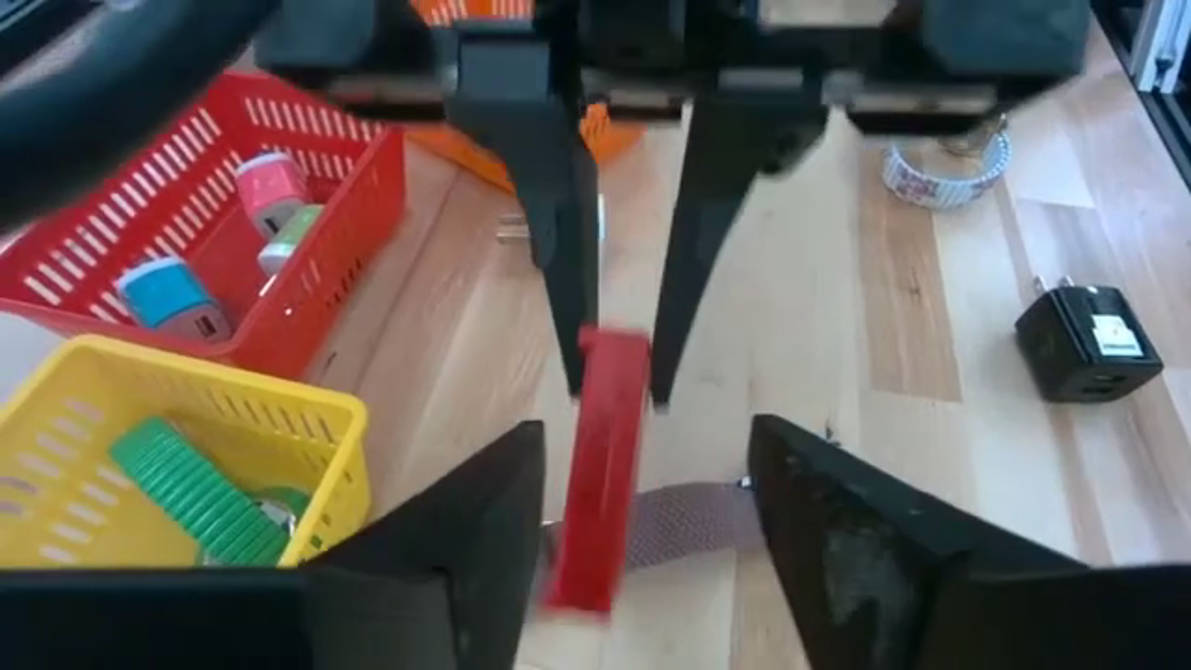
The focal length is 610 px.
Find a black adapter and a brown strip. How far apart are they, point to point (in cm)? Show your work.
Black adapter: at (1085, 345), depth ≈ 23.2 cm
Brown strip: at (912, 347), depth ≈ 26.8 cm
Difference across the image ≈ 4.9 cm
Depth difference = 26.8 - 23.2 = 3.6 cm
Distance = √(difference across the image² + depth difference²) = √(4.9² + 3.6²) = 6.1 cm
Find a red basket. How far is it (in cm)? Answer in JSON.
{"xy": [162, 211], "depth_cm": 28.0}
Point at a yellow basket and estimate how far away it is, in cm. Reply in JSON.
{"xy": [274, 428], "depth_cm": 20.5}
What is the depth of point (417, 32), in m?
0.141
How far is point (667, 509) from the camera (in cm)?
22.6
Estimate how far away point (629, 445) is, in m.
0.127
